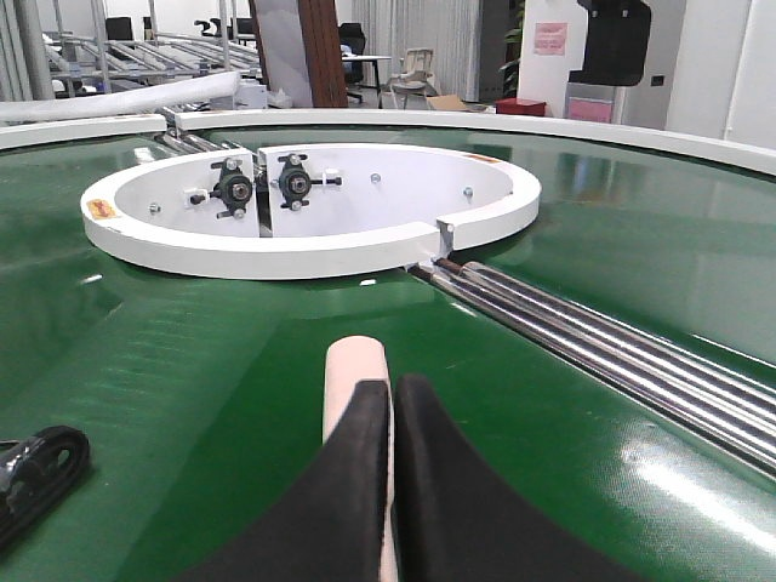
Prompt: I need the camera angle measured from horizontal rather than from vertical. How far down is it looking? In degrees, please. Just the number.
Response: 24

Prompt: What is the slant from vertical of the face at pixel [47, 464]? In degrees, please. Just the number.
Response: 21

